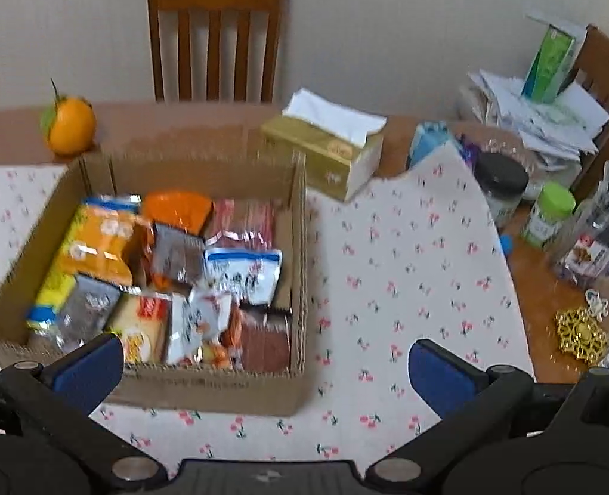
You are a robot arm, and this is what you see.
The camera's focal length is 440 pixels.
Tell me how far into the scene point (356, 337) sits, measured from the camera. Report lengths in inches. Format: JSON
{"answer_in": 16.2}

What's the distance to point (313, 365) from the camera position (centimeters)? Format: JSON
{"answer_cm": 38.6}

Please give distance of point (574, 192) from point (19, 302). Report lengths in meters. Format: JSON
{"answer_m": 1.337}

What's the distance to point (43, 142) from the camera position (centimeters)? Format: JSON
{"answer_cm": 57.0}

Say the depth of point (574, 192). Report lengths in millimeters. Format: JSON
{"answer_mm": 1132}

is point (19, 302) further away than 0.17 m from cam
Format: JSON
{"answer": true}

